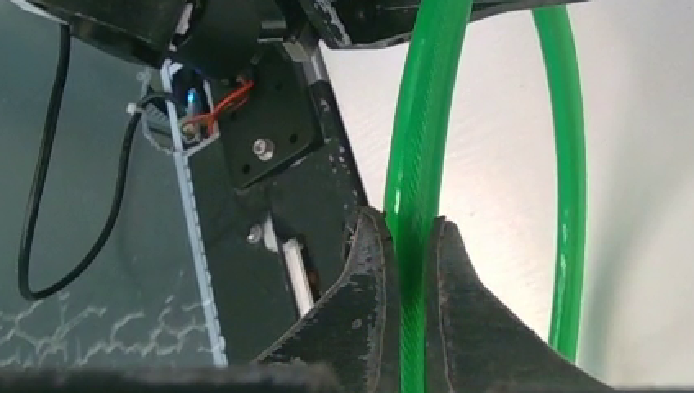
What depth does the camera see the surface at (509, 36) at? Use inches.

Roughly 14.7in.

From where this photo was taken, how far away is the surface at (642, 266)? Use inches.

Depth: 12.3in.

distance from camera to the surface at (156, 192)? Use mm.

I'd say 512mm.

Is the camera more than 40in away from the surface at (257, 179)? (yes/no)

no

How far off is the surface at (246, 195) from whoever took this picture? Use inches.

It's roughly 18.1in from the lens.

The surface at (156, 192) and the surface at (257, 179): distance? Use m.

I'd say 0.098m.

